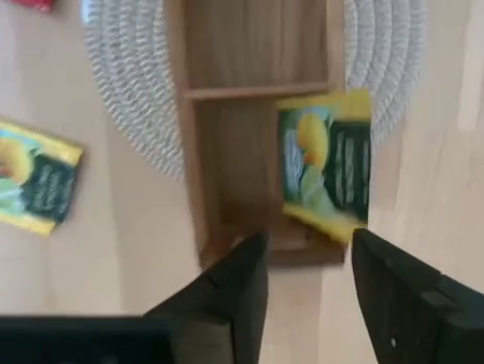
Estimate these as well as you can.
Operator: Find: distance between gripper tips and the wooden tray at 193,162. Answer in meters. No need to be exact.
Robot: approximately 0.08 m
